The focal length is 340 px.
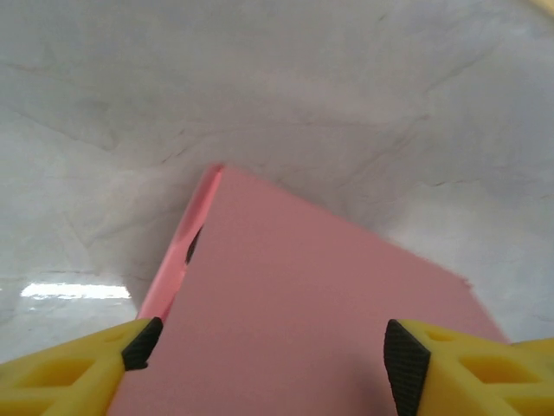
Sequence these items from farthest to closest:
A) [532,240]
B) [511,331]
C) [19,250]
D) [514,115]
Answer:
[511,331] > [532,240] > [514,115] > [19,250]

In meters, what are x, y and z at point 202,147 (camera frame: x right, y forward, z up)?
(-0.038, 0.188, 0.034)

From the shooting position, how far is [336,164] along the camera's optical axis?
8.80 inches

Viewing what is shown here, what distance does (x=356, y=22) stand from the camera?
205mm

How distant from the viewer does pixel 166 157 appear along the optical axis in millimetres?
182

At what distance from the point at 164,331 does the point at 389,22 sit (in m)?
0.22

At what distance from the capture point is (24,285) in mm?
170

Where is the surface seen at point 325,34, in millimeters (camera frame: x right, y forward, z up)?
(32, 200, 103)

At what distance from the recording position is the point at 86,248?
17.7 centimetres

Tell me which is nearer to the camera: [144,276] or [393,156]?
[144,276]

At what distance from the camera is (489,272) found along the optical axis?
31.7cm

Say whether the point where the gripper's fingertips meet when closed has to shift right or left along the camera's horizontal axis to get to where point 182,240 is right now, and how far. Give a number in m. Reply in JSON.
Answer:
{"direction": "left", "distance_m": 0.052}

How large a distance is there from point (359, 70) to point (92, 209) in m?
0.18

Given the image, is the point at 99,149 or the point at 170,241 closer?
the point at 99,149

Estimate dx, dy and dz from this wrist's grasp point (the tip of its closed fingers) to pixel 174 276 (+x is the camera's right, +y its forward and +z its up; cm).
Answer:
(-5.7, 10.1, -0.3)

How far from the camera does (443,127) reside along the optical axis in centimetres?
25.2

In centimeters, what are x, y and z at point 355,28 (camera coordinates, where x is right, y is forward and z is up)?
(5.1, 20.6, 11.0)

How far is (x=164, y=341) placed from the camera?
0.08 meters

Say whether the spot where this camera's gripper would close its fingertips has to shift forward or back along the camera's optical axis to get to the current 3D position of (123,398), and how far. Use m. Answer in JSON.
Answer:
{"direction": "back", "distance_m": 0.025}

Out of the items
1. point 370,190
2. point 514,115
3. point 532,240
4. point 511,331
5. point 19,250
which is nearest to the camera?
point 19,250

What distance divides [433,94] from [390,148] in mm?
50

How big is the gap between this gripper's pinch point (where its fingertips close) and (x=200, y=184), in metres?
0.12

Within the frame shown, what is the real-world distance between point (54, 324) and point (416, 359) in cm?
18.5

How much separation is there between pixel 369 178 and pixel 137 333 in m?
0.19

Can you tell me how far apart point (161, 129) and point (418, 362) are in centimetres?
15.7

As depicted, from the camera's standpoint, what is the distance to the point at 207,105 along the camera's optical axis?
0.603 ft

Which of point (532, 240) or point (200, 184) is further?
point (532, 240)
